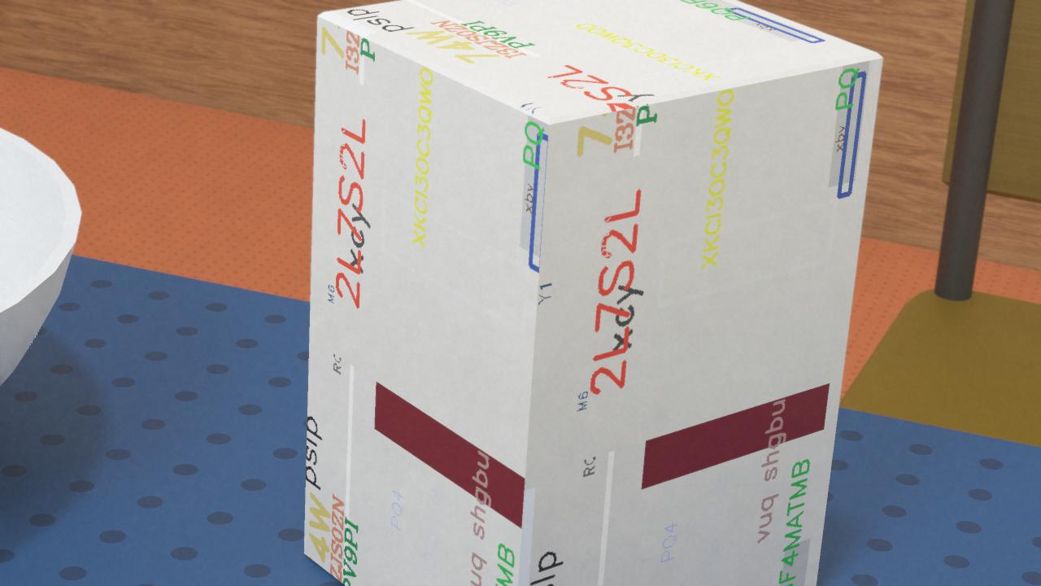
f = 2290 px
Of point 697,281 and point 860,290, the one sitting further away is point 860,290.
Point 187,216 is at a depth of 300.1 centimeters.
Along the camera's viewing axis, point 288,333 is 54.9 centimeters out.
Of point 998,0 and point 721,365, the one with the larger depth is point 998,0.
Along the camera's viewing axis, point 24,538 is 45.2 centimeters out.
